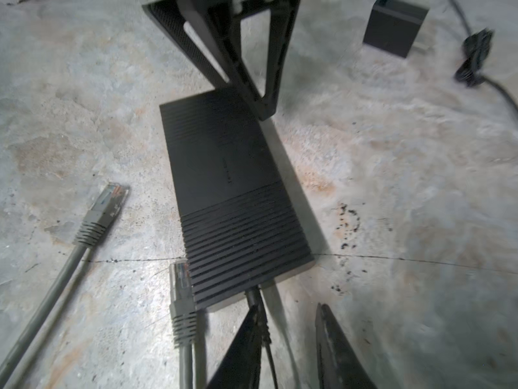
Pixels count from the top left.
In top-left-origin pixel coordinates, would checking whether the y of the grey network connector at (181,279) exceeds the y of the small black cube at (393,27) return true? yes
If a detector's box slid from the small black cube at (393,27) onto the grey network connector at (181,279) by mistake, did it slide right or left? left
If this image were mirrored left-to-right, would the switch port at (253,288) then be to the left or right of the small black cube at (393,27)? right
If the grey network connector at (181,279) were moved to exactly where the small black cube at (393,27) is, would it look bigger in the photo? no
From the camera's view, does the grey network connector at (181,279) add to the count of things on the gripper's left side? yes
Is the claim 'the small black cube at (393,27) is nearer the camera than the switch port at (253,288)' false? yes
